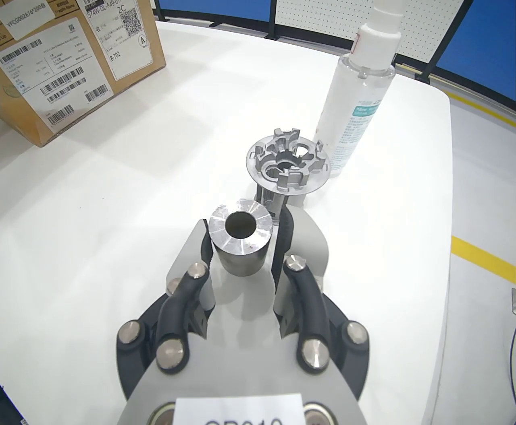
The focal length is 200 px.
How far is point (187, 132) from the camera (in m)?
0.227
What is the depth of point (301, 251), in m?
0.092
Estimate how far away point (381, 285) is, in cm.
14.4
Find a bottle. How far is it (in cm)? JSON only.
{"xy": [359, 105], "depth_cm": 13.0}
